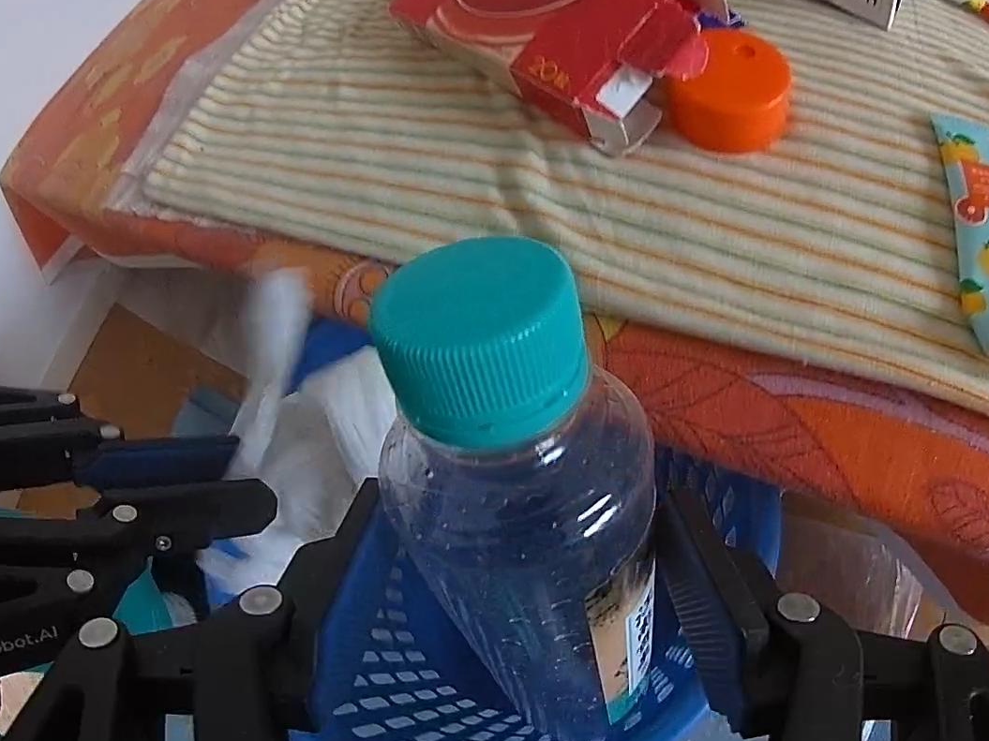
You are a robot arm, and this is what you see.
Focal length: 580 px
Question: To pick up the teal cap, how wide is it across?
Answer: 2.9cm

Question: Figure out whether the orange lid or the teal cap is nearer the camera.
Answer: the teal cap

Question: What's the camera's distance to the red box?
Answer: 19.3cm

